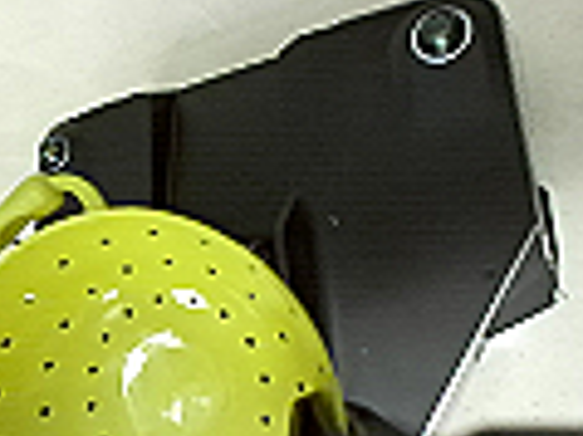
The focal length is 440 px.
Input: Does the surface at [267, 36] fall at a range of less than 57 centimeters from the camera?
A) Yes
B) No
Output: B
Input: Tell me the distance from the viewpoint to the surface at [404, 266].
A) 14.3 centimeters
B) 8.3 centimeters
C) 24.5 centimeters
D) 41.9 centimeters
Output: D
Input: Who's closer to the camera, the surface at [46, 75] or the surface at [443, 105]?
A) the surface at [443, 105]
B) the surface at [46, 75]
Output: A
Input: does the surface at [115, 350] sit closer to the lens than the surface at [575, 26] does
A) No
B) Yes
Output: B
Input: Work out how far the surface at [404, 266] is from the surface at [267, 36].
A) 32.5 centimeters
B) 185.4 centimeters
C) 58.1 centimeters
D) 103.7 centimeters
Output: C
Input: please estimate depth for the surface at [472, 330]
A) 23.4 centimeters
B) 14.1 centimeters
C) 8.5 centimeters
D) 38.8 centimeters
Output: D
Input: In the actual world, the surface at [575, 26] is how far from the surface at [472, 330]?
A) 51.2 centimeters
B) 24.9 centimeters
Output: A
